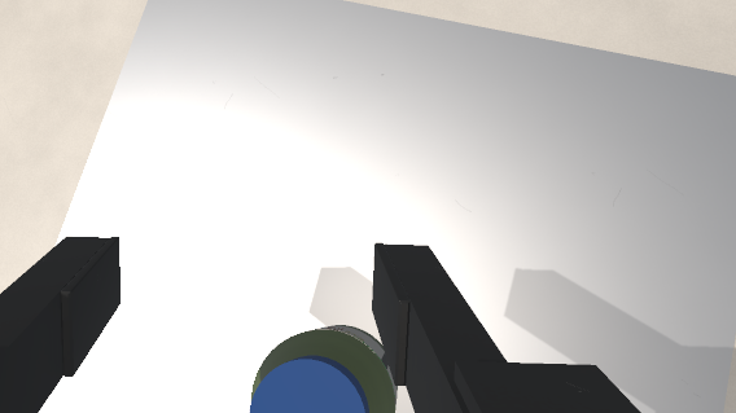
How far is the spot at pixel [391, 162] in front of your fingers, counting only the gripper's forward direction? Answer in a sentence. The spot at pixel [391, 162] is 103 millimetres ahead.
Along the approach direction, how far is the spot at pixel [669, 175] past the fingertips? Tell me briefly. Around 82 millimetres to go.
What's the left-right separation from the fingertips to the bottle? Tell me briefly. About 20 millimetres to the right.
